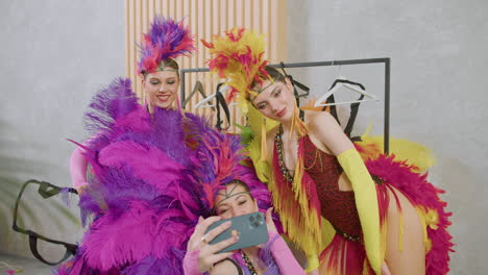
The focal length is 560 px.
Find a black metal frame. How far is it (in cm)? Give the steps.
Location: (323, 64)
Edge pixels: (181, 70), (388, 93)
Apparent size = √((388 − 181)² + (93 − 70)²) = 208 px
Real size ≈ 120.8 cm
Depth = focal length × real size / apparent size = 560 × 120.8 / 208 = 325.2 cm
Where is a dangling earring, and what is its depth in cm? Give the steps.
Location: (263, 142)
Edge pixels: (263, 118), (263, 160)
Apparent size = 160 − 118 = 42 px
Real size ≈ 22.8 cm
Depth = focal length × real size / apparent size = 560 × 22.8 / 42 = 304.0 cm
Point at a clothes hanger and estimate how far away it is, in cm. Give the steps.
Location: (344, 84)
Edge pixels: (315, 102), (373, 95)
Apparent size = √((373 − 315)² + (102 − 95)²) = 58 px
Real size ≈ 35.7 cm
Depth = focal length × real size / apparent size = 560 × 35.7 / 58 = 344.7 cm
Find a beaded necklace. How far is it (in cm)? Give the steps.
Location: (281, 155)
Edge pixels: (279, 125), (288, 181)
Apparent size = √((288 − 279)² + (181 − 125)²) = 57 px
Real size ≈ 30.4 cm
Depth = focal length × real size / apparent size = 560 × 30.4 / 57 = 298.7 cm
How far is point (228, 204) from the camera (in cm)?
268.2
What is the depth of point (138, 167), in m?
2.863
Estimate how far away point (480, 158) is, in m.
4.199
